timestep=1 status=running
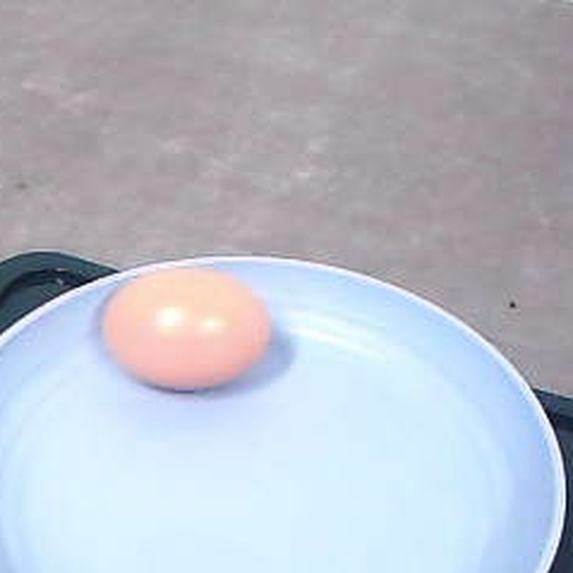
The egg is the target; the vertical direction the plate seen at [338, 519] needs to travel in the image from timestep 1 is up.
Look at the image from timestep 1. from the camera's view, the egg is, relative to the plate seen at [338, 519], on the left.
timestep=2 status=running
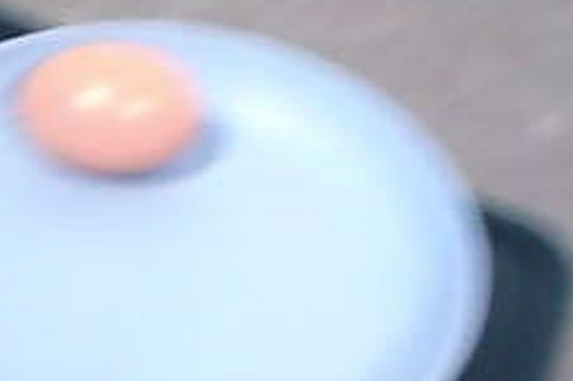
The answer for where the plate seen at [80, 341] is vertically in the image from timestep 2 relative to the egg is down.
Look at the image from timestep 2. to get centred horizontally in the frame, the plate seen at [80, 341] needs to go right.
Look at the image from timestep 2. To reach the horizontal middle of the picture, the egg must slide right.
